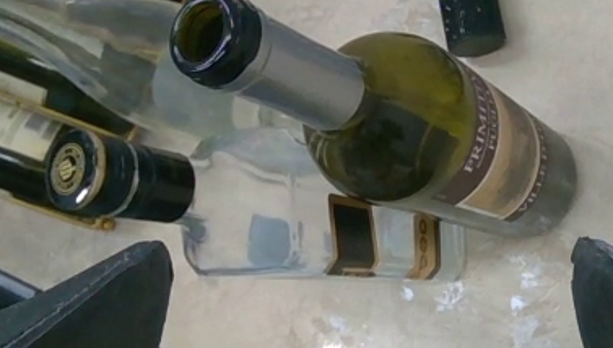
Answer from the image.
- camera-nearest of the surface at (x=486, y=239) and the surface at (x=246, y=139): surface at (x=246, y=139)
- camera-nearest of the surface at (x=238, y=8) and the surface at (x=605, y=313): surface at (x=605, y=313)
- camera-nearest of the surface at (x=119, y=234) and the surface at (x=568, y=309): surface at (x=568, y=309)
